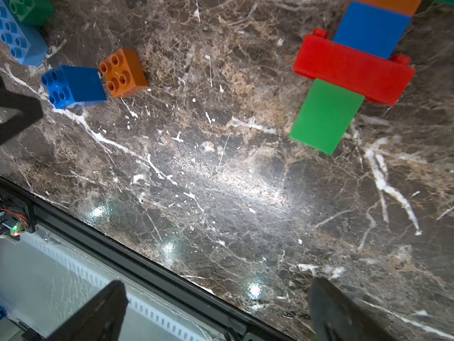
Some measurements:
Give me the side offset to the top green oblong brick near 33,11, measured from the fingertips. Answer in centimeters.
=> 19.2 centimeters to the left
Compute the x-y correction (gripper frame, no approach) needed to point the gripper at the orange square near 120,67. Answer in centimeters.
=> 9.5 centimeters to the left and 9.0 centimeters up
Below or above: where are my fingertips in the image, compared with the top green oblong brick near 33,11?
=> below
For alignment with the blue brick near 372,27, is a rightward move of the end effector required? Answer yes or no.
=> yes
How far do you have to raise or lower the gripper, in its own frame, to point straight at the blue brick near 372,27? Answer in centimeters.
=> 10.8 centimeters up
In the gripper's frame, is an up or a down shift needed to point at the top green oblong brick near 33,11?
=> up
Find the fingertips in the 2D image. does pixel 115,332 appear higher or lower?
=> lower
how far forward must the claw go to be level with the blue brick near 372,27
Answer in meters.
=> 0.074 meters
